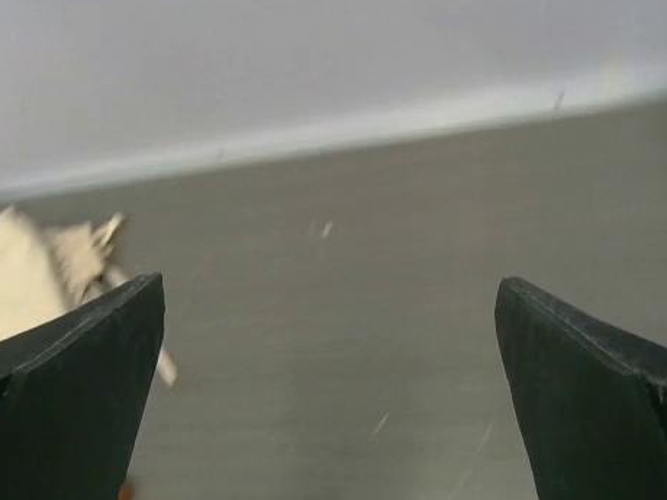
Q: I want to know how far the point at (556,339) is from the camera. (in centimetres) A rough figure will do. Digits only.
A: 11
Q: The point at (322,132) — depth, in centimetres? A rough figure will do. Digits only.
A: 67
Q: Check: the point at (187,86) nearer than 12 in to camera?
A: no
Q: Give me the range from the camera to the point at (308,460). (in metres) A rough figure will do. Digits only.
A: 0.52
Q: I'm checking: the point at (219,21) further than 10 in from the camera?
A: yes
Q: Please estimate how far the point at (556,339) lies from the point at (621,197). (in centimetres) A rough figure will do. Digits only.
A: 48
